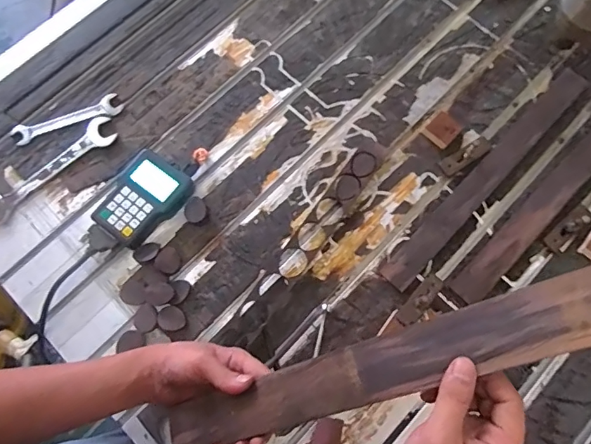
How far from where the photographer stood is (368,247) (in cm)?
75.8

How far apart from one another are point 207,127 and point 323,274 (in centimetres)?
33.2

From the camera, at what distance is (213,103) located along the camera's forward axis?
836 millimetres

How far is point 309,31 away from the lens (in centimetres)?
88.0

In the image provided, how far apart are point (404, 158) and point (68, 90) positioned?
2.035 ft

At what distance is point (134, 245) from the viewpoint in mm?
760

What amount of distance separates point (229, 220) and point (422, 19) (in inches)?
21.07

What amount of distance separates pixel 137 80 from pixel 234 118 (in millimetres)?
199

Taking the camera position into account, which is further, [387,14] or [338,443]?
[387,14]

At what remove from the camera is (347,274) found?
748mm

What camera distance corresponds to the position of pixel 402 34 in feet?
2.879

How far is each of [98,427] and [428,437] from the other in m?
0.680

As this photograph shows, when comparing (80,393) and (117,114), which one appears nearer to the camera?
(80,393)

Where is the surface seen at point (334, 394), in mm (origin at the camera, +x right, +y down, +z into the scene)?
(32, 143, 384)

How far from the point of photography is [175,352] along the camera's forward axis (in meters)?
0.466

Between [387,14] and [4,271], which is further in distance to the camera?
[387,14]

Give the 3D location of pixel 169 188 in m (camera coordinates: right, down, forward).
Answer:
(-0.206, -0.056, 0.760)

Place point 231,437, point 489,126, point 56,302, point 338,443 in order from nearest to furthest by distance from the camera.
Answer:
point 231,437 < point 338,443 < point 56,302 < point 489,126

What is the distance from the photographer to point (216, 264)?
749 millimetres

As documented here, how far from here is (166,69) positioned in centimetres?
85.7

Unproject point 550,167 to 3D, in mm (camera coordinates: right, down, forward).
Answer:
(437, -93, 792)

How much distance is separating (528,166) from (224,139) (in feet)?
1.739

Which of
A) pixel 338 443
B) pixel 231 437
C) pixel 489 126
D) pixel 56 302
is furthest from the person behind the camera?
pixel 489 126
